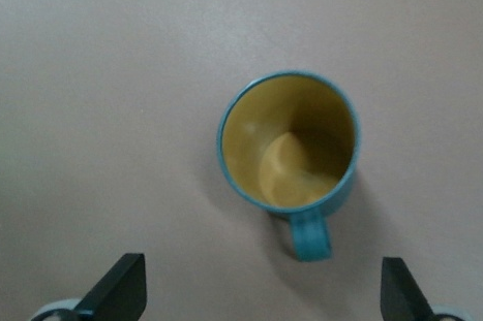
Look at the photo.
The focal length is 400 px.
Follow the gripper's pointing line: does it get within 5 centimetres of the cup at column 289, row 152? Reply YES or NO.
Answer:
YES
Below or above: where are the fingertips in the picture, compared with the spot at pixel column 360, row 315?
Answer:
above
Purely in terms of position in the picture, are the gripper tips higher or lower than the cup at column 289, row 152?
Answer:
lower
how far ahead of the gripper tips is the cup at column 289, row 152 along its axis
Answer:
approx. 0.157 metres
